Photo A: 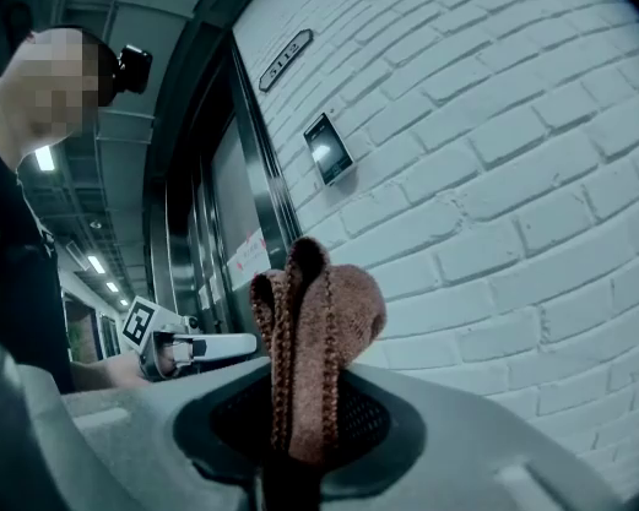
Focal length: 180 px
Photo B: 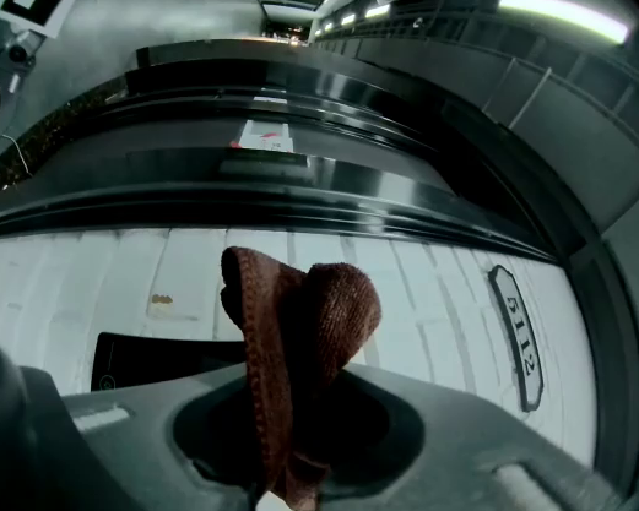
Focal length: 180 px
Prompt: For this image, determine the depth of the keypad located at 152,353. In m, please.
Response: 0.082

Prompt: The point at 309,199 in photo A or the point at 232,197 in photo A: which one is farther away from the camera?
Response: point at 232,197 in photo A

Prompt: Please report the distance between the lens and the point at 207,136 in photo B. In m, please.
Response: 0.623

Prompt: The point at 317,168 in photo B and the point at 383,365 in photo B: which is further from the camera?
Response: point at 317,168 in photo B

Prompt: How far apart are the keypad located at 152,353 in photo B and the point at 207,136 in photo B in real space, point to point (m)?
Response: 0.862

